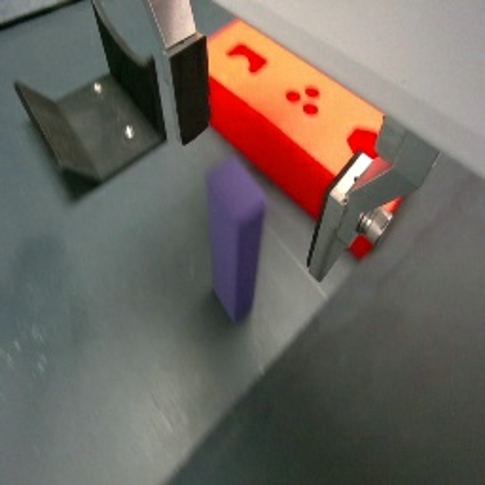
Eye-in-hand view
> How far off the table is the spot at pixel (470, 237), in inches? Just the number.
2.5
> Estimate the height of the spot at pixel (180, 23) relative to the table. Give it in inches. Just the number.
6.2
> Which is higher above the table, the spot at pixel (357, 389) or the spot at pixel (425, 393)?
spot at pixel (425, 393)
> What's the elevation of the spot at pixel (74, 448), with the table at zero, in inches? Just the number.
0.0
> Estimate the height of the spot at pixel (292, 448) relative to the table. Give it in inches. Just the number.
2.0
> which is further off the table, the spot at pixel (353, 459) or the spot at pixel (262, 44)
spot at pixel (353, 459)
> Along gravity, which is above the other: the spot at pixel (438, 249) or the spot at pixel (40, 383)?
spot at pixel (438, 249)
